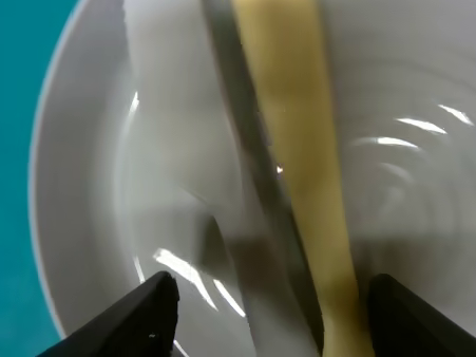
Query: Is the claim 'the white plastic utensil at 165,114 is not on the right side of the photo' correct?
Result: yes
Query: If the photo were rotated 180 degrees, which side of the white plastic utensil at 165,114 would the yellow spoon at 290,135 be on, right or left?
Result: left
